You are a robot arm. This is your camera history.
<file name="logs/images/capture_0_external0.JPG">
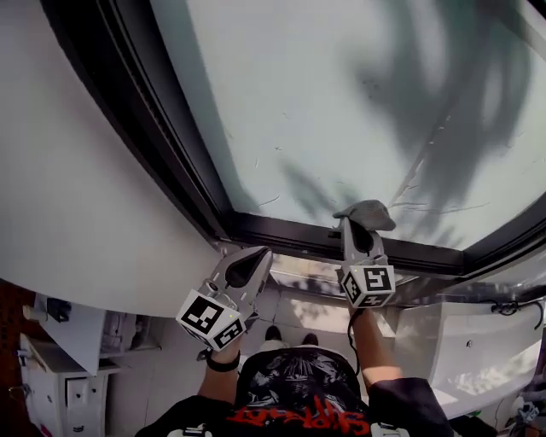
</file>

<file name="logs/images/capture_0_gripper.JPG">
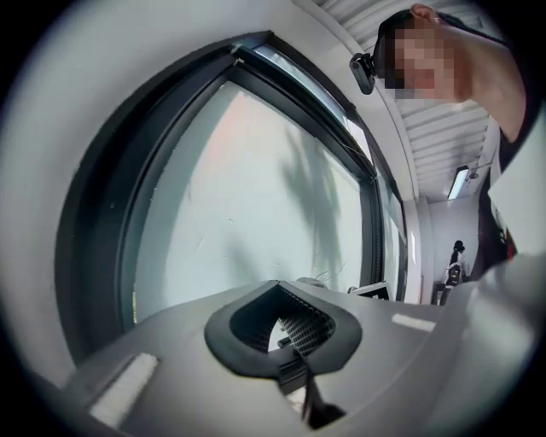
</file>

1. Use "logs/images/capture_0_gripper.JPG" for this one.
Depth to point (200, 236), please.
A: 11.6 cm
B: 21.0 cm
B
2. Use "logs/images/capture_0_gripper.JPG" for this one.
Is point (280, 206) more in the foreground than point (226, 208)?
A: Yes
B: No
B
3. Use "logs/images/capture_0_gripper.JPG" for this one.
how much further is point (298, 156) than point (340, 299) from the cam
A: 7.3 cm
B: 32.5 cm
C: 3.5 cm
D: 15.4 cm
B
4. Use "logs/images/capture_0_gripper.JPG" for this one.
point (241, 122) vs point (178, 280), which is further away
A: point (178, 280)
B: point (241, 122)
B
